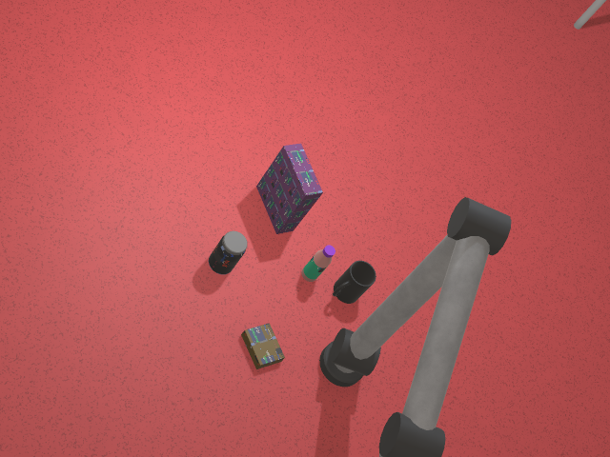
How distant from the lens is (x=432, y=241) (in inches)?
119.80

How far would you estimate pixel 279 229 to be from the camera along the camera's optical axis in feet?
9.252

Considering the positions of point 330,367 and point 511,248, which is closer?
point 330,367

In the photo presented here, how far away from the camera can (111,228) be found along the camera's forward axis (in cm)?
265.2

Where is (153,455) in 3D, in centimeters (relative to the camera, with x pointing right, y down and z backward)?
(-34.5, 51.9, -240.3)

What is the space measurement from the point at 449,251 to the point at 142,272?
0.816 metres

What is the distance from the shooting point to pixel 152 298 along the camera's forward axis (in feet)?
8.529

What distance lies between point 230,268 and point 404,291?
1.689ft

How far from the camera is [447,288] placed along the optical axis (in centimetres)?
213.2

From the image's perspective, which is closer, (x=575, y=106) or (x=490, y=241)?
(x=490, y=241)

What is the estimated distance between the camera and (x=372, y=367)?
102.81 inches

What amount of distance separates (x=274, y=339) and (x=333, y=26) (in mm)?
1152

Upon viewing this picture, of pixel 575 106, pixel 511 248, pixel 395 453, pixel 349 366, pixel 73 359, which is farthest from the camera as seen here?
pixel 575 106

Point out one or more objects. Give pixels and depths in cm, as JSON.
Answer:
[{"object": "mug", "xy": [355, 282], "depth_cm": 273.3}, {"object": "jar", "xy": [228, 252], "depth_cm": 262.3}]

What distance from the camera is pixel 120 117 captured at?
9.282ft

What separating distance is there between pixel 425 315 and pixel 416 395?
0.836m

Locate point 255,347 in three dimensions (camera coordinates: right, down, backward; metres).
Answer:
(-0.122, 0.295, -2.612)

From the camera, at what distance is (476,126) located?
10.992 ft
